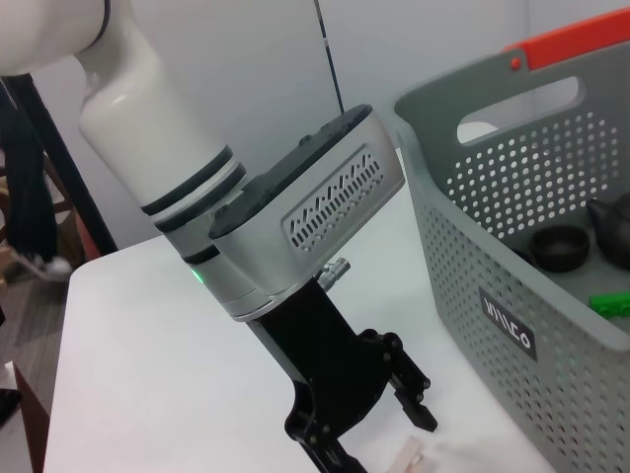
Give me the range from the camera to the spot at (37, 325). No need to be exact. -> Its depth is about 2.06 m.
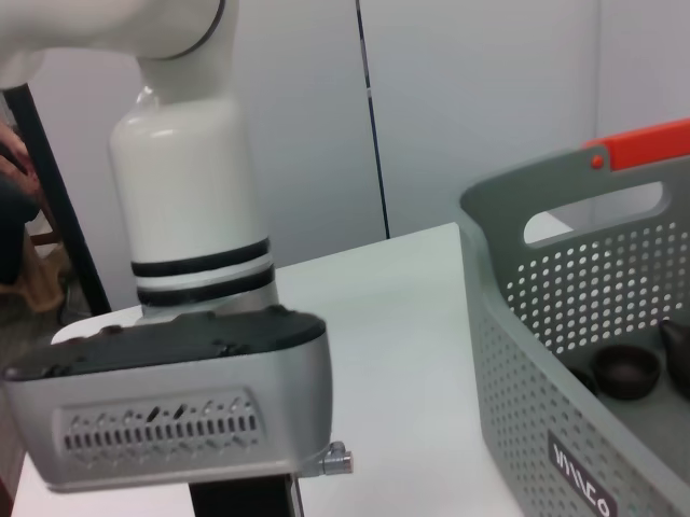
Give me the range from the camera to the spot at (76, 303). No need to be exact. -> Its depth is about 2.30 m.
